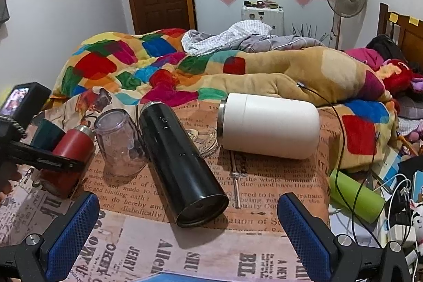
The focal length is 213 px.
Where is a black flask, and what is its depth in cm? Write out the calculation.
Pixel: (182, 166)
Endpoints: (157, 176), (198, 150)
Size in the image = √((198 - 157)² + (176 - 150)²) = 49 px
True size ≈ 5.8 cm
Distance = focal length × true size / size in the image = 213 × 5.8 / 49 = 25.2 cm
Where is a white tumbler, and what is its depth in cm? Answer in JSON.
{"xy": [269, 126], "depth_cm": 25.3}
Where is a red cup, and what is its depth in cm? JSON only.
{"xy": [71, 149], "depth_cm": 30.4}
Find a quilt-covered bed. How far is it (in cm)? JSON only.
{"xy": [193, 70], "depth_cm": 75.4}
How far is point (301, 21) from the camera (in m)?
1.627
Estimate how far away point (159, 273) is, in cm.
20.0
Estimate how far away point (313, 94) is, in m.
0.519
